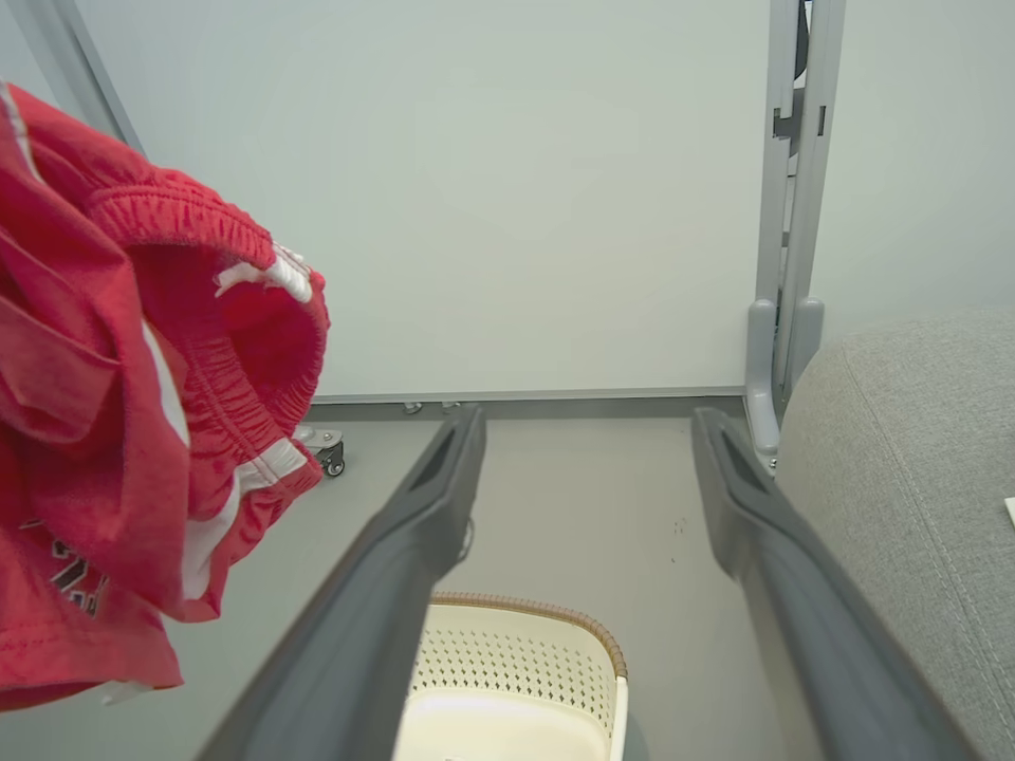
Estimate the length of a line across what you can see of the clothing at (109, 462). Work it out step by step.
Physical size ≈ 16.8 cm
Opposite edges: (109, 138), (109, 680)
Size in the image = 680 − 138 = 542 px
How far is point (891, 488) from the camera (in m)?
0.350
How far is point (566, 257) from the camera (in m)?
0.808
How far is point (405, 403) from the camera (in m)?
1.022
